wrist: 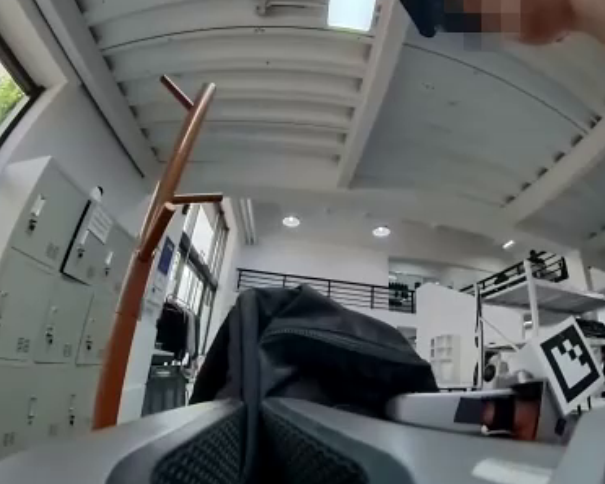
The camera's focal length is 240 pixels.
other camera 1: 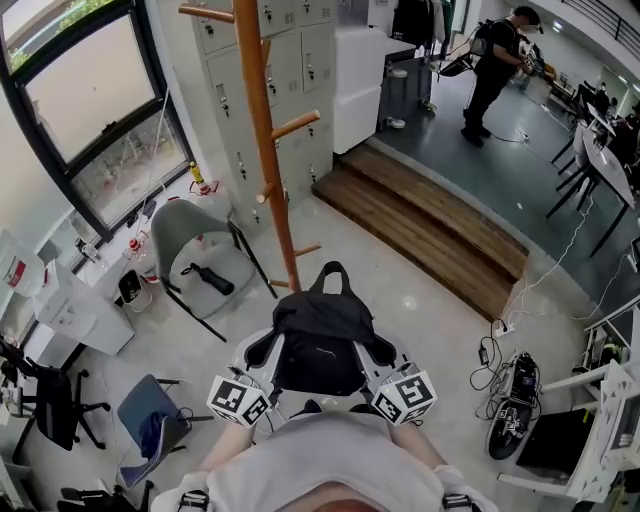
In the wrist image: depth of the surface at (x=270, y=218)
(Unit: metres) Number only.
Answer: 6.81
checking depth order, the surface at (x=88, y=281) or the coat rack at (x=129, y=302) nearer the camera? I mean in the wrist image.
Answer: coat rack at (x=129, y=302)
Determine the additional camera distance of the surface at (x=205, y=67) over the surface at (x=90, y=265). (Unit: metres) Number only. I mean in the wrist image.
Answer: 0.43
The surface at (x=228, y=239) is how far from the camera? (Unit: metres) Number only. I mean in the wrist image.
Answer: 6.41
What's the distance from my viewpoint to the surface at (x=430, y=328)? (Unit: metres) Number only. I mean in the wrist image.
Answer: 6.96
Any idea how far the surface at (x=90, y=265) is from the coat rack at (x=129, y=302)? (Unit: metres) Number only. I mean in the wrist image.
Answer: 1.22
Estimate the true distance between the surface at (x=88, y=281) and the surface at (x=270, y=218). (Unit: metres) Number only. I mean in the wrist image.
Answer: 5.86
